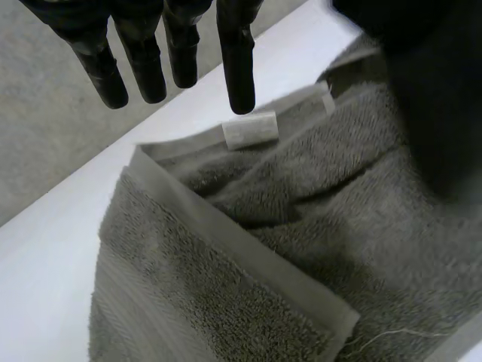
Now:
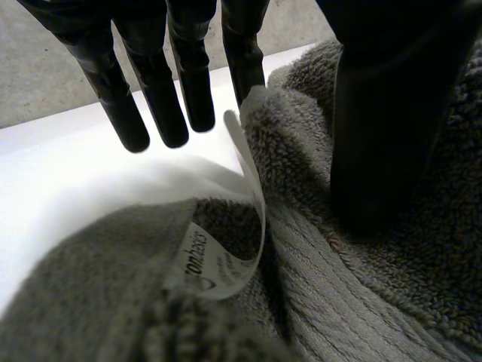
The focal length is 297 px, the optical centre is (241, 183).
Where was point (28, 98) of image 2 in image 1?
[138, 105]
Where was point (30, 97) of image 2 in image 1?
[139, 104]
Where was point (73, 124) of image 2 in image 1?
[172, 117]
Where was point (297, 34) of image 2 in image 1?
out of view
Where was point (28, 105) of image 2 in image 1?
[139, 109]
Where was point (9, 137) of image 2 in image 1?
[138, 136]
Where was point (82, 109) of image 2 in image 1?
[172, 102]
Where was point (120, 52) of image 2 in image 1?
hidden
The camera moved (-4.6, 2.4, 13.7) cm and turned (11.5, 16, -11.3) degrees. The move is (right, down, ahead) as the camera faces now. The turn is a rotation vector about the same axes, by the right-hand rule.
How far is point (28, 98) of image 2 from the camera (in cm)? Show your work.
In image 1: (138, 105)
Lens distortion: small
With the camera's turn undone = (138, 105) rotated by (-11.5, -16, 11.3) degrees = (54, 131)
Shift in y = 131 - 98 = 33 px
Pixels from centre = 131 - 183 = -52 px
Depth = (focal length × move down - pixels from centre × move ahead) / shift = (297 × 2.4 - (-52) × 13.7) / 33 = (712.8 - (-712.4)) / 33 = 1425.2 / 33 = 43.2 cm
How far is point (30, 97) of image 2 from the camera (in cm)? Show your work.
In image 1: (139, 104)
Lens distortion: small
With the camera's turn undone = (139, 104) rotated by (-11.5, -16, 11.3) degrees = (55, 130)
Shift in y = 130 - 97 = 33 px
Pixels from centre = 130 - 183 = -53 px
Depth = (focal length × move down - pixels from centre × move ahead) / shift = (297 × 2.4 - (-53) × 13.7) / 33 = (712.8 - (-726.1)) / 33 = 1438.9 / 33 = 43.6 cm
